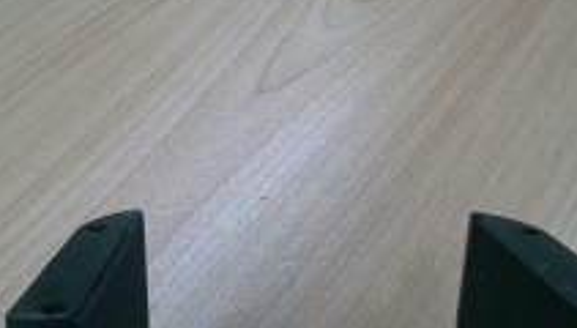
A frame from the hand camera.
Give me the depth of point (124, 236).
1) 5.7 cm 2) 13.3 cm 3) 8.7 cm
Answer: 3
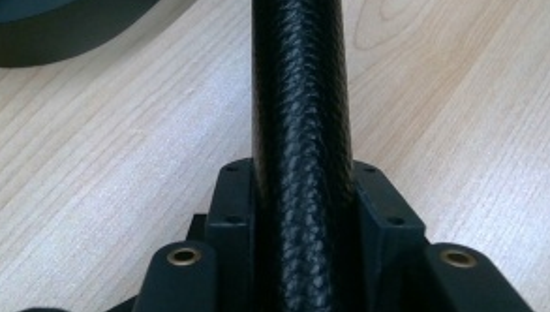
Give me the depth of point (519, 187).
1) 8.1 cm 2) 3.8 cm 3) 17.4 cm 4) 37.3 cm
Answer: 3
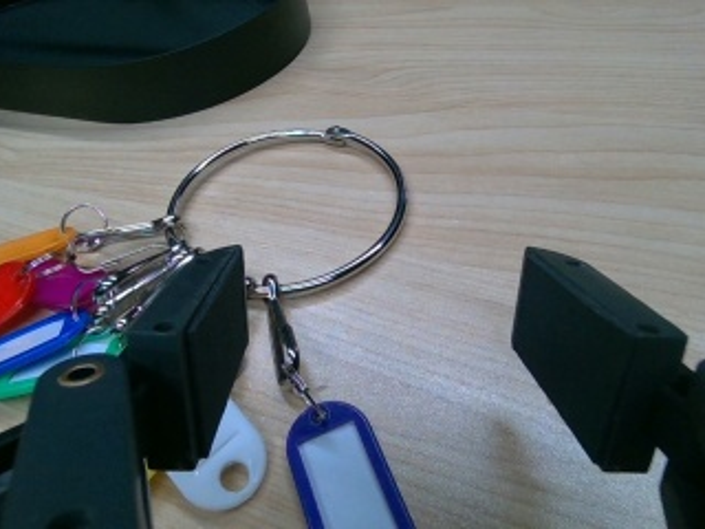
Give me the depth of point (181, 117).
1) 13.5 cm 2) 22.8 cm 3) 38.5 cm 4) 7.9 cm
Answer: 2
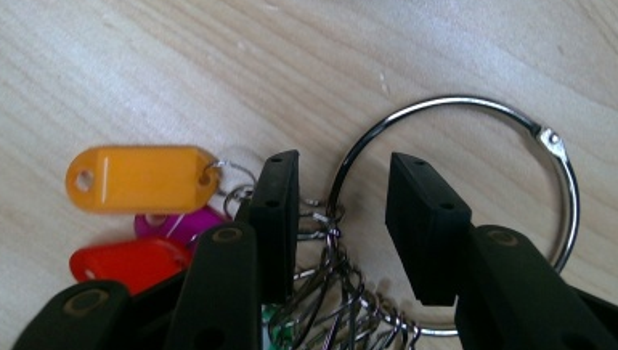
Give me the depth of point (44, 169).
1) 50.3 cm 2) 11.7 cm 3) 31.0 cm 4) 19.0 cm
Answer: 2
